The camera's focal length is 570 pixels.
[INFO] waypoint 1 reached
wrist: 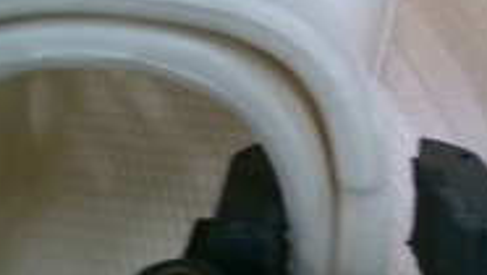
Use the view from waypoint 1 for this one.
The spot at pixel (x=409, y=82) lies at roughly 0.16 meters from the camera.
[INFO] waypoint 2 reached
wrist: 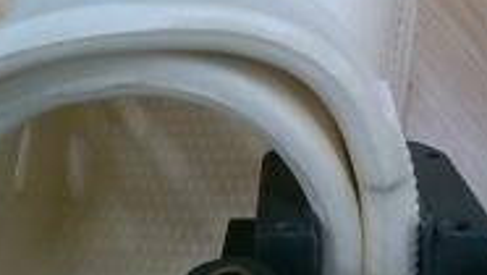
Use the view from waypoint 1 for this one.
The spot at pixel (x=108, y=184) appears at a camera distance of 0.17 meters.
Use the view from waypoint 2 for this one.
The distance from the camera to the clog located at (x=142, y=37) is 0.08 meters.
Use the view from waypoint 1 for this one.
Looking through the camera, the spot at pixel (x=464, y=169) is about 0.09 meters away.
